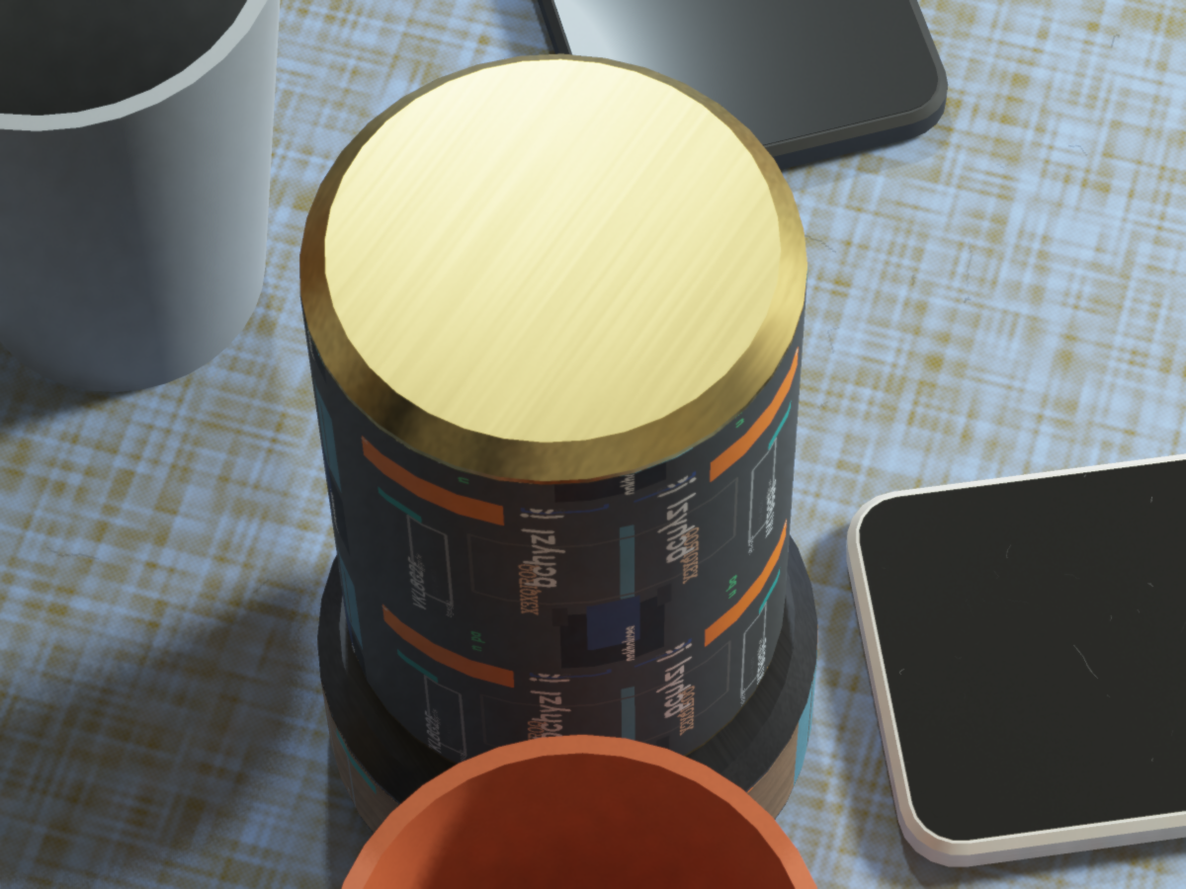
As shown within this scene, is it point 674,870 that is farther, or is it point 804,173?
point 804,173

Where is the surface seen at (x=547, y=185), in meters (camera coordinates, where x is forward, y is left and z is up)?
(0.563, 0.007, 0.038)

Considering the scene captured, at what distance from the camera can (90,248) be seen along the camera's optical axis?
0.66 m

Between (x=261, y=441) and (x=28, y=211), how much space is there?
79 mm

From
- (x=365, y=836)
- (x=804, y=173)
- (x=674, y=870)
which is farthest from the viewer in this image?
(x=804, y=173)

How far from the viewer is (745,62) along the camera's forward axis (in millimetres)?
742

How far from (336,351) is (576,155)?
47 mm

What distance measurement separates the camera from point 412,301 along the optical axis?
553 mm

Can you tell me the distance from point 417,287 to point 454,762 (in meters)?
0.11

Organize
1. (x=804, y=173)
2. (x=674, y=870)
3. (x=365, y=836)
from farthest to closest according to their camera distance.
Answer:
(x=804, y=173) → (x=365, y=836) → (x=674, y=870)

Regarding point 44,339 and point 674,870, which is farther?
point 44,339

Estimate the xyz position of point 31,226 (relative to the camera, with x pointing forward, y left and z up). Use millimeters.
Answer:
(655, 95, 37)

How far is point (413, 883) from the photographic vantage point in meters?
0.58

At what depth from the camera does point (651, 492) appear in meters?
0.55

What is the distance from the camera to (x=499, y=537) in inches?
21.99

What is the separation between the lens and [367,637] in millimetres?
622

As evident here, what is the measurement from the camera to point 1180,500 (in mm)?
692

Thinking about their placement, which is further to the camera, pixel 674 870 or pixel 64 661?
pixel 64 661

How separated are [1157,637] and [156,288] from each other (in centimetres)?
18.7

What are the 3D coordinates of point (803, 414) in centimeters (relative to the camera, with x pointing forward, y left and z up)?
(71.2, -3.9, 0.6)

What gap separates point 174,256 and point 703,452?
0.16 m

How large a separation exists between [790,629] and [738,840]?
0.267 feet

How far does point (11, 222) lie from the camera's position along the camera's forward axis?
0.66 meters
